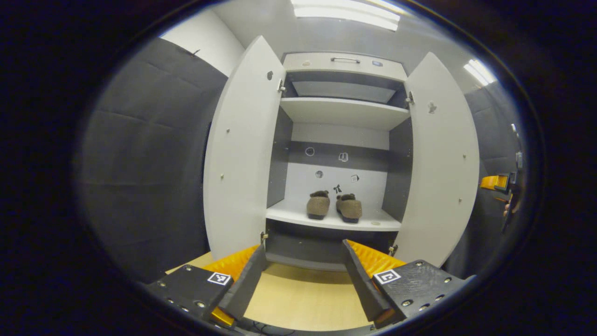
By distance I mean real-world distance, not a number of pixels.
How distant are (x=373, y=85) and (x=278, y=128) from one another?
0.480 meters

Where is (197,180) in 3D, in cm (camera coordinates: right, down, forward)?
(-76.2, 10.3, 93.0)

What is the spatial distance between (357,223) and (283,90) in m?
0.611

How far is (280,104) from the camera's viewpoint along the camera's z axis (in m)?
0.540

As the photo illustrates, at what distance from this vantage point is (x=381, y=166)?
676 mm

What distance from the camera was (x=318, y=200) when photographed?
0.494m

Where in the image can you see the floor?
[303, 299]

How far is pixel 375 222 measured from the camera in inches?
18.04

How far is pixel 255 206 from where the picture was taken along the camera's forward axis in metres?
0.426

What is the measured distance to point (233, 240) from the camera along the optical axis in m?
0.319

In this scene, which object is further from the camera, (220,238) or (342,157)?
(342,157)

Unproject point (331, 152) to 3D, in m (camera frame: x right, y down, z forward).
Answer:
(0.159, -0.087, 0.722)

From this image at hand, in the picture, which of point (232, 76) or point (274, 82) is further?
point (274, 82)

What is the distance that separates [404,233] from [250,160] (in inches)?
21.75

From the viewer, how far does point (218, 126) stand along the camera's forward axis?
9.64 inches

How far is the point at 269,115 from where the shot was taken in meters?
0.437

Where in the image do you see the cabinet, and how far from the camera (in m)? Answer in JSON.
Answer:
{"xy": [343, 65], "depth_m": 0.442}

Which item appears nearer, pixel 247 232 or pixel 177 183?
pixel 247 232

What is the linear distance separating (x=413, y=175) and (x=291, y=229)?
571mm
